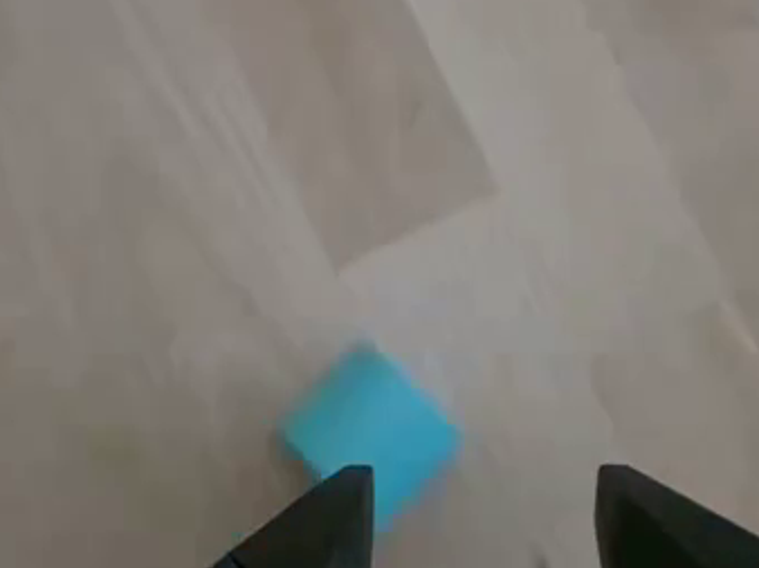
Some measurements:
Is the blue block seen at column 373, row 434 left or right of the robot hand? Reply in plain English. Horizontally, the blue block seen at column 373, row 434 is offset from the gripper to the left.
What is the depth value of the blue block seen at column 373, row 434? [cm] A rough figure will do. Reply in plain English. From the lens, the blue block seen at column 373, row 434 is about 16 centimetres away.
